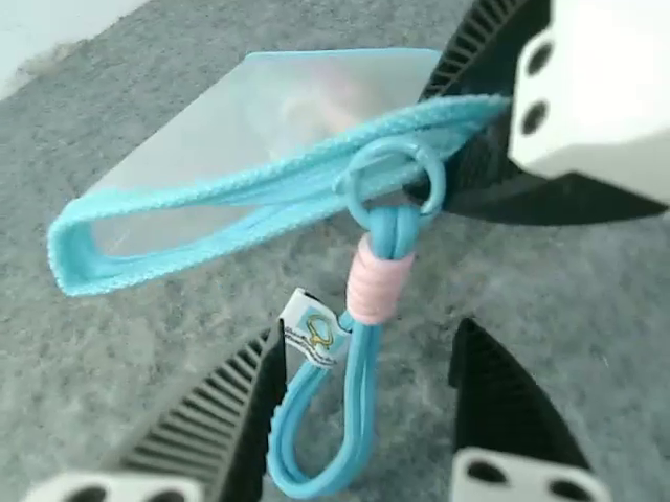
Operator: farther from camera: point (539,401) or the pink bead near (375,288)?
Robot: The pink bead near (375,288)
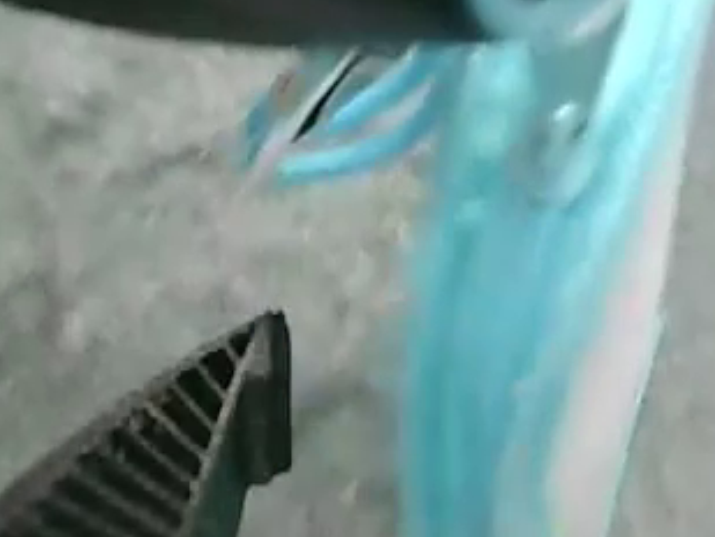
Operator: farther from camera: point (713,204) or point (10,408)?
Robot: Point (713,204)
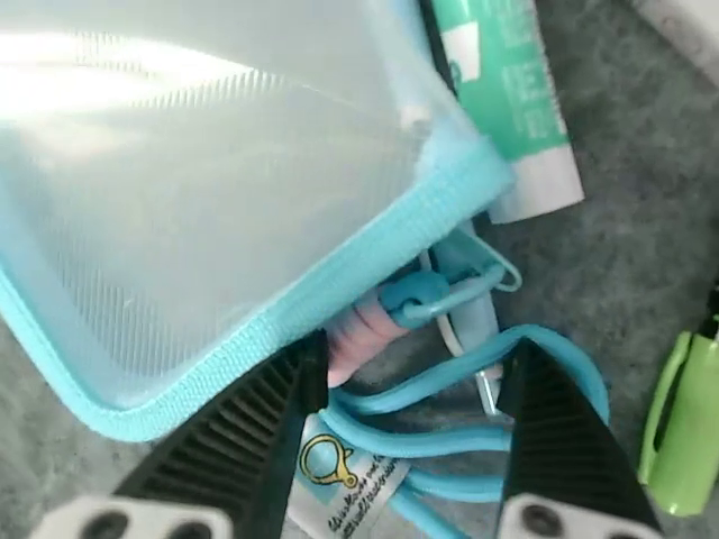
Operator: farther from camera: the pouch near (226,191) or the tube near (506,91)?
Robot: The pouch
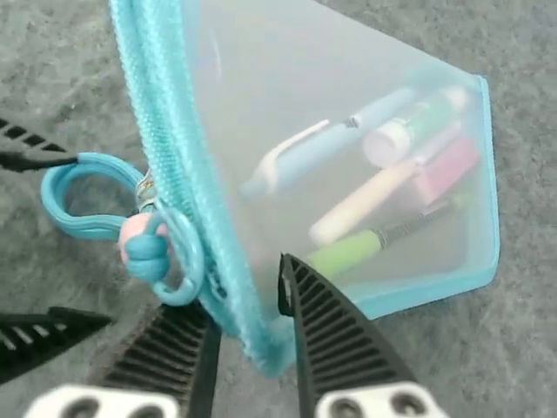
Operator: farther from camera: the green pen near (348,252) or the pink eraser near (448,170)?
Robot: The pink eraser
